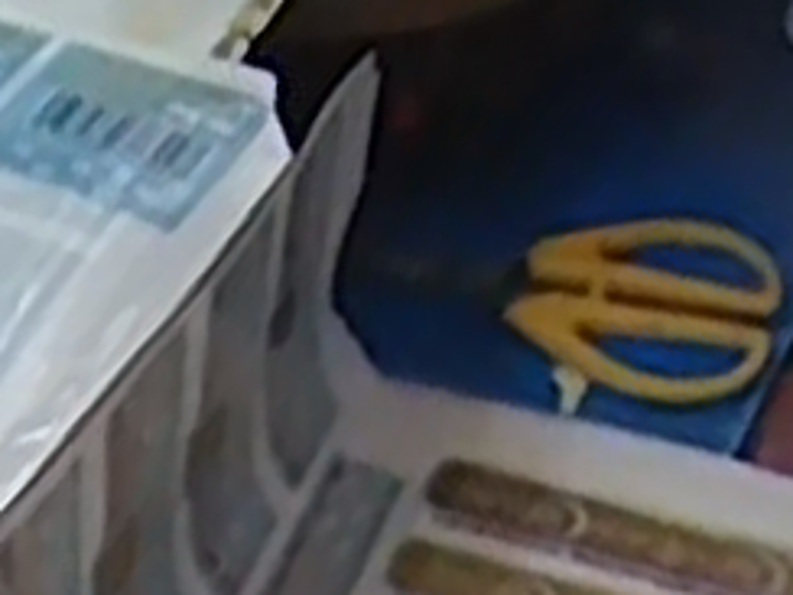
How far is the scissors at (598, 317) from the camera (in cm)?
61.1
